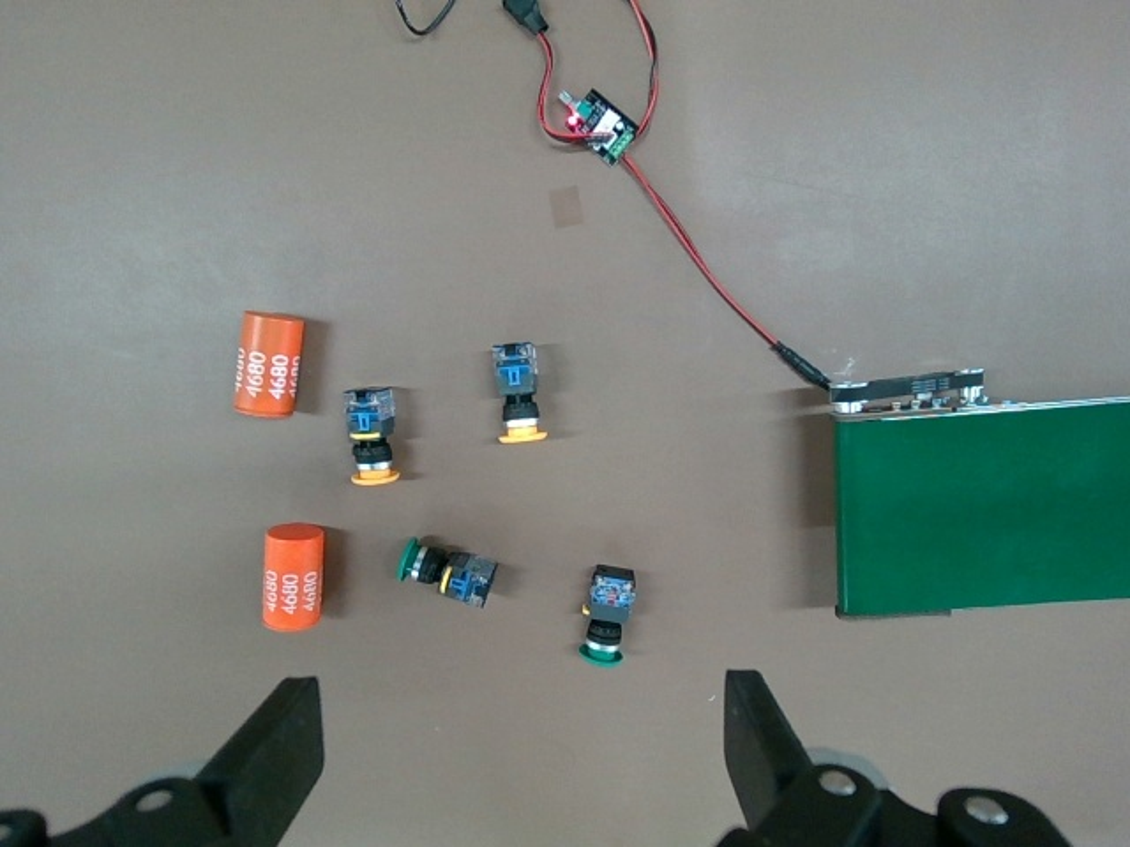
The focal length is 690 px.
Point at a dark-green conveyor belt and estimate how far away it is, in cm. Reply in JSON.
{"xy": [980, 505], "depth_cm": 49.5}
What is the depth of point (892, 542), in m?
0.50
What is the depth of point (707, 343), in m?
0.55
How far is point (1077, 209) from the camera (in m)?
0.52
